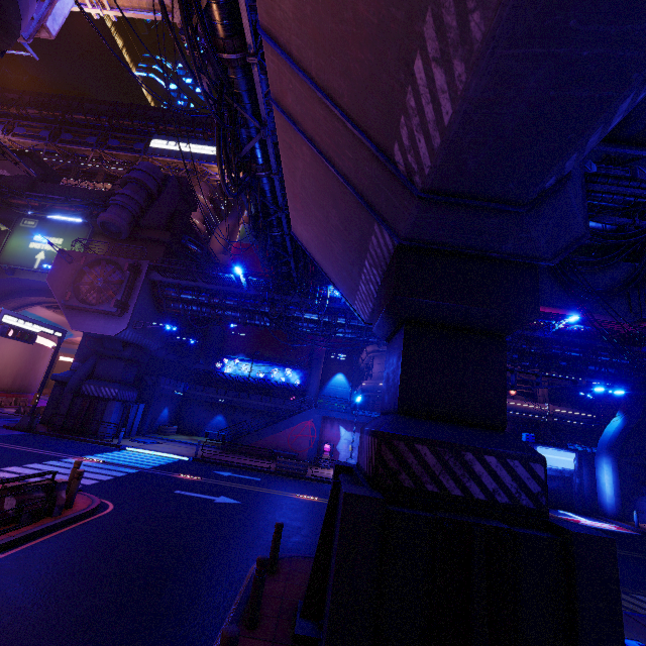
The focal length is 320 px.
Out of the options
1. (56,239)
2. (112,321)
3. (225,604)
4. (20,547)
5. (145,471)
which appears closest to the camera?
(225,604)

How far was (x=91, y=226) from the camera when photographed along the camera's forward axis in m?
30.8

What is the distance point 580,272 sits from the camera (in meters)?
10.8

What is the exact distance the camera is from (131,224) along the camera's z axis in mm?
29859

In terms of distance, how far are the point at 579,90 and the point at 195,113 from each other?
6184 cm

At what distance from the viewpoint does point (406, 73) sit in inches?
163

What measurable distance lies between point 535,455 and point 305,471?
1860 centimetres

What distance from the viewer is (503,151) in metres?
4.29

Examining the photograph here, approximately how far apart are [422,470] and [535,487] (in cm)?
192

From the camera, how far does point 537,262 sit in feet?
21.4

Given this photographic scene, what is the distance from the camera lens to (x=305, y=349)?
44.2 meters

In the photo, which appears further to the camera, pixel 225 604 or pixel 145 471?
pixel 145 471

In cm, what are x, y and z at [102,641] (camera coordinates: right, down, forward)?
(-351, 507, 514)

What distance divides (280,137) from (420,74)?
5619mm

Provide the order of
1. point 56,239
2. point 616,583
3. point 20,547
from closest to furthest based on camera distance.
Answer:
point 616,583
point 20,547
point 56,239

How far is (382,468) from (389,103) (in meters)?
5.78

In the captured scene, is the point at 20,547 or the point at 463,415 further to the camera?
the point at 20,547

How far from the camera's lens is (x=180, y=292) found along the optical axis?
2595 cm

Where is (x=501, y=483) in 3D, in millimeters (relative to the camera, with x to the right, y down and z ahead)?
(3036, 2743, 5504)

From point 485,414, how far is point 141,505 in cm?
1204

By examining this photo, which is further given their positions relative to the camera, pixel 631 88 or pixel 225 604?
pixel 225 604

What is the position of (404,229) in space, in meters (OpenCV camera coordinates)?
(1.58, -1.82, 6.29)

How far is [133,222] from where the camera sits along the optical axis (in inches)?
1182
